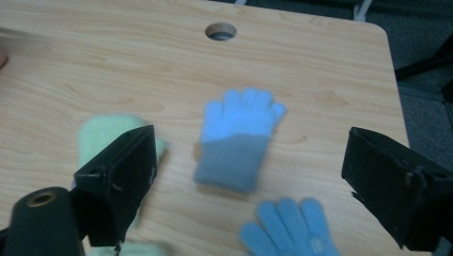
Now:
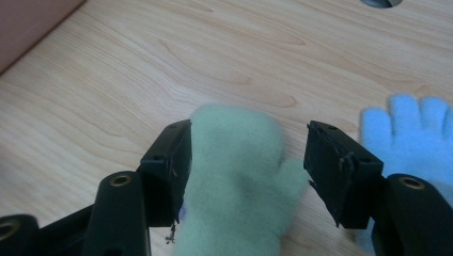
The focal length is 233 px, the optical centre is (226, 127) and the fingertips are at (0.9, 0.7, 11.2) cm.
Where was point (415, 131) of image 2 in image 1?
[234, 109]
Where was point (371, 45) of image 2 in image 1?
[214, 64]
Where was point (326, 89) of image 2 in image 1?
[183, 95]
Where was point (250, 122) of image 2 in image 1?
[120, 120]
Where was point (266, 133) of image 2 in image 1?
[131, 125]
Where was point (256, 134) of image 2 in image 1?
[124, 127]
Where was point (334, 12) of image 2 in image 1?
[192, 47]
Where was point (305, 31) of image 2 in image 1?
[171, 62]
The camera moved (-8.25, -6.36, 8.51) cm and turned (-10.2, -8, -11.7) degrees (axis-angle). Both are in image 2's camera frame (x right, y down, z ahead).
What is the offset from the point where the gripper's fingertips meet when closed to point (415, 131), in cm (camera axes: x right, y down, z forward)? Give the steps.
In image 1: (234, 109)
Lens distortion: small
With the camera's turn undone = (234, 109) rotated by (10.2, 8, 11.7) degrees = (276, 71)
Disparity in x = 276 - 415 = -139 px
Pixels from centre = 276 - 226 = 50 px
Depth = (focal length × move right - pixels from centre × move ahead) / disparity = (233 × (-8.25) - 50 × 8.51) / (-139) = (-1922.25 - 425.5) / (-139) = -2347.75 / (-139) = 16.9 cm
Right of the camera ≈ 13.9 cm
Down from the camera ≈ 0.3 cm
Offset = (right, down, depth) - fingertips = (13.9, 0.3, 16.9) - (0.9, 0.7, 11.2) = (13.0, -0.4, 5.7) cm
Is that point where the fingertips would close? no
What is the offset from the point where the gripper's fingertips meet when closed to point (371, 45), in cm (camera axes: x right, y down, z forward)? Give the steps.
In image 1: (214, 64)
Lens distortion: small
With the camera's turn undone = (214, 64) rotated by (10.2, 8, 11.7) degrees = (265, 19)
Disparity in x = 265 - 371 = -106 px
Pixels from centre = 265 - 226 = 39 px
Depth = (focal length × move right - pixels from centre × move ahead) / disparity = (233 × (-8.25) - 39 × 8.51) / (-106) = (-1922.25 - 331.89) / (-106) = -2254.14 / (-106) = 21.3 cm
Right of the camera ≈ 13.5 cm
Down from the camera ≈ -7.6 cm
Offset = (right, down, depth) - fingertips = (13.5, -7.6, 21.3) - (0.9, 0.7, 11.2) = (12.6, -8.3, 10.1) cm
Is that point where the fingertips would close? no
